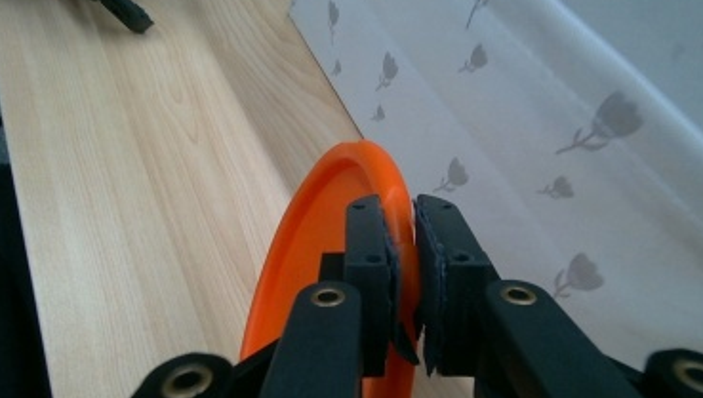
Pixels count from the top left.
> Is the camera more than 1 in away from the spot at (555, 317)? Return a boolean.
true
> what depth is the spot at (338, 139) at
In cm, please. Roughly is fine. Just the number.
38
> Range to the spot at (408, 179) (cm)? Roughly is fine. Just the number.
32
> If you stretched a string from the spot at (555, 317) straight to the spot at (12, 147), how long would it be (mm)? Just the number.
391
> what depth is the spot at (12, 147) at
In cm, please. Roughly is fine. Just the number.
32
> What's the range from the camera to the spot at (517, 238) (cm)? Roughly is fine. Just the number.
23
